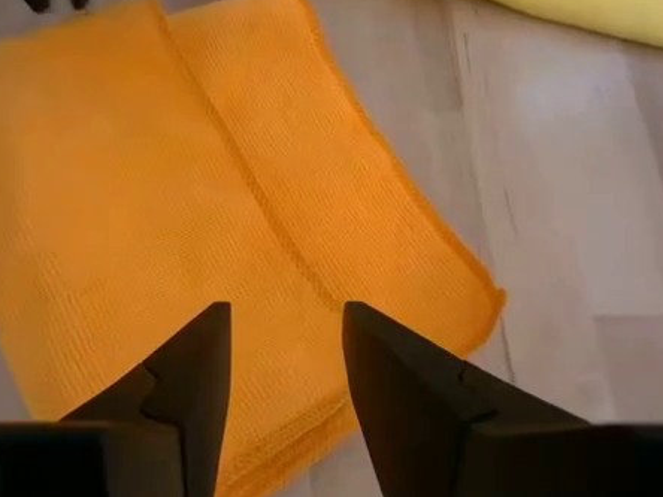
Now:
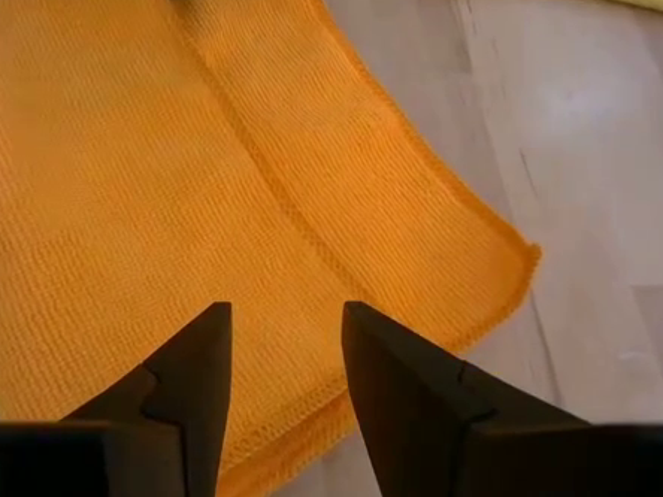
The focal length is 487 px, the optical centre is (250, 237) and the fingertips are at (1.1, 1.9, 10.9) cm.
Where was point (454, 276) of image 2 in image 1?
[433, 309]
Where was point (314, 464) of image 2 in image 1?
[304, 475]
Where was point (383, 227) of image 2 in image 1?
[372, 263]
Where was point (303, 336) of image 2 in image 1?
[300, 362]
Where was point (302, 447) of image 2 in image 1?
[295, 458]
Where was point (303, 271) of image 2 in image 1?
[300, 304]
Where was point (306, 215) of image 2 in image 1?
[304, 252]
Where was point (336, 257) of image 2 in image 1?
[330, 292]
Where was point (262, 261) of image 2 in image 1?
[263, 294]
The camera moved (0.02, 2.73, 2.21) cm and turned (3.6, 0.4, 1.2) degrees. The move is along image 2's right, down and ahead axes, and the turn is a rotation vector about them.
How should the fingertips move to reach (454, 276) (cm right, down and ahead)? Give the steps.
Same point in image 1: (433, 309)
Lens distortion: small
Without the rotation = (433, 309) rotated by (-3.6, -0.4, -1.2) degrees = (433, 337)
Parallax in y = 337 - 276 = 61 px
Pixels from centre = 337 - 237 = 100 px
Depth = (focal length * move down - pixels from centre * move ahead) / parallax = (487 * 2.73 - 100 * 2.21) / 61 = (1329.51 - 221) / 61 = 1108.51 / 61 = 18.2 cm
Right of the camera = (x - centre x) * depth / focal length = (454 - 250) * 18.2 / 487 = 7.6 cm
Down from the camera = (y - centre y) * depth / focal length = (276 - 237) * 18.2 / 487 = 1.5 cm
From the fingertips = (right, down, depth) - fingertips = (7.6, 1.5, 18.2) - (1.1, 1.9, 10.9) = (6.5, -0.4, 7.3) cm
Between the fingers? no
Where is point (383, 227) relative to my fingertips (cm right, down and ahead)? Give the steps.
Same point in image 1: (372, 263)
Lens distortion: small
Without the rotation = (372, 263) rotated by (-3.6, -0.4, -1.2) degrees = (370, 291)
Parallax in y = 291 - 227 = 64 px
Pixels from centre = 291 - 237 = 54 px
Depth = (focal length * move down - pixels from centre * move ahead) / parallax = (487 * 2.73 - 54 * 2.21) / 64 = (1329.51 - 119.34) / 64 = 1210.17 / 64 = 18.9 cm
Right of the camera = (x - centre x) * depth / focal length = (383 - 250) * 18.9 / 487 = 5.2 cm
Down from the camera = (y - centre y) * depth / focal length = (227 - 237) * 18.9 / 487 = -0.4 cm
From the fingertips = (right, down, depth) - fingertips = (5.2, -0.4, 18.9) - (1.1, 1.9, 10.9) = (4.1, -2.3, 8.0) cm
Between the fingers? no
